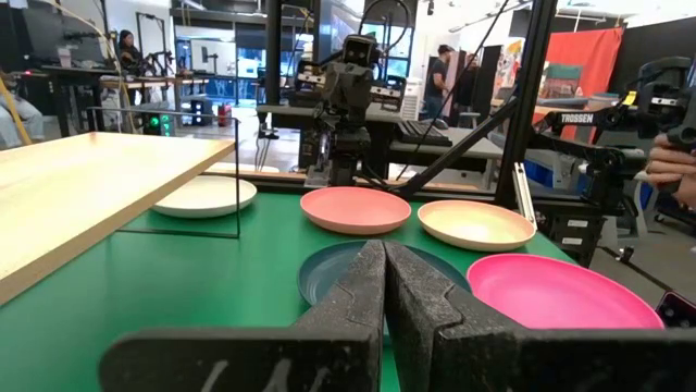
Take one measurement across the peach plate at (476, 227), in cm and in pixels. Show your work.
True span ≈ 19.3 cm
Opposite edges: (419, 218), (533, 234)
Span in the image = √((533 − 419)² + (234 − 218)²) = 115 px
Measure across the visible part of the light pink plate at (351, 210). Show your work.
True span ≈ 19.1 cm
Opposite edges: (305, 211), (410, 211)
Span in the image = 410 − 305 = 105 px
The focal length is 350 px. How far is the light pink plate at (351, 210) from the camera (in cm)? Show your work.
Distance = focal length × true span ÷ span in the image = 350 × 19.1 ÷ 105 = 63.7 cm
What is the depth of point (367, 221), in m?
0.641
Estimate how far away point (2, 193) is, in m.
0.262
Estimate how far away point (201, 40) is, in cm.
457.9
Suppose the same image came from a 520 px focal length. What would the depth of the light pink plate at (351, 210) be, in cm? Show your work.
Distance = focal length × true span ÷ span in the image = 520 × 19.1 ÷ 105 = 94.6 cm
